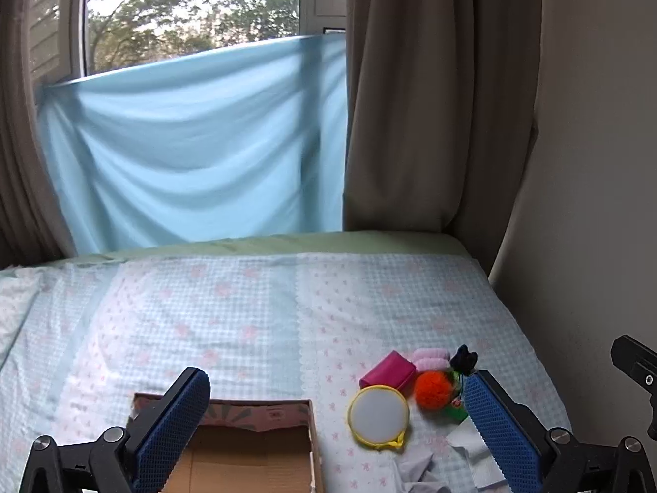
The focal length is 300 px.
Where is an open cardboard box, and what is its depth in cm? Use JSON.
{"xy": [240, 456], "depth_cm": 44.3}
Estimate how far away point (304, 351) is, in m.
0.62
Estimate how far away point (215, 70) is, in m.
0.73
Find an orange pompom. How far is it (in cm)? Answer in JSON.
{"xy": [432, 389], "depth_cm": 49.9}
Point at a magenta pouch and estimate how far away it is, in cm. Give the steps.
Location: (387, 370)
Edges: (376, 364), (401, 391)
Apparent span = sqrt((401 - 376)**2 + (391 - 364)**2) = 37 px
True span ~ 7.0 cm
Distance from the camera = focal length * true span / apparent span = 300 * 7.0 / 37 = 56.8 cm
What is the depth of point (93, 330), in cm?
61.2
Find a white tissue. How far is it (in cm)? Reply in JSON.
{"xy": [476, 451], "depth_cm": 45.0}
